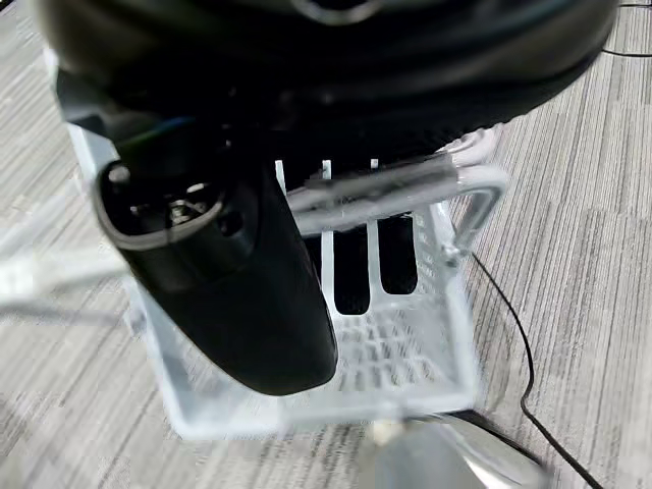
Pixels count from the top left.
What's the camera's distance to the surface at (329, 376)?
About 4.1in.
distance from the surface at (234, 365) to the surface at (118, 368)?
About 34.3in.
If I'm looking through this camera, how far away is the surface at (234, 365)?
About 3.2in.
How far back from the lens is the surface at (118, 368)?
About 29.9in.
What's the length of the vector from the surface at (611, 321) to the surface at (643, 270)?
About 5.3in.
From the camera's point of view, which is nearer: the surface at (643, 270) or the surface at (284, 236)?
The surface at (284, 236).
